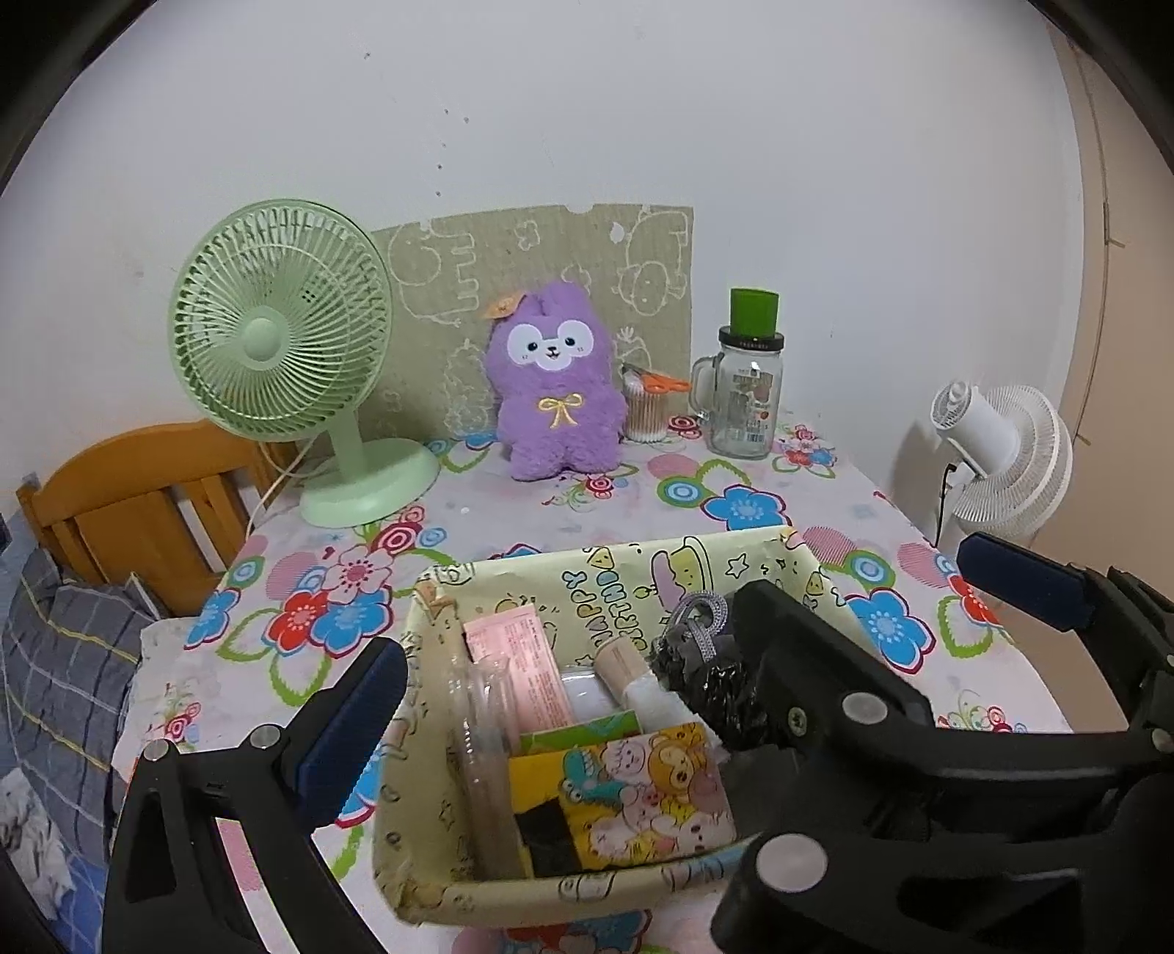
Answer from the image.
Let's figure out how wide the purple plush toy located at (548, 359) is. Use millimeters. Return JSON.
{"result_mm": 123}

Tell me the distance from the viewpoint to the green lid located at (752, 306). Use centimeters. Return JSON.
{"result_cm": 40.9}

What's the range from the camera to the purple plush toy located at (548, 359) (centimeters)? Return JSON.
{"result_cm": 44.5}

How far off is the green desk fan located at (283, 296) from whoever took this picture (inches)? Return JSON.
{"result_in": 10.1}

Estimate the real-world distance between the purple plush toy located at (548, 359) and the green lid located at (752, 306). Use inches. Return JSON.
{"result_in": 8.6}

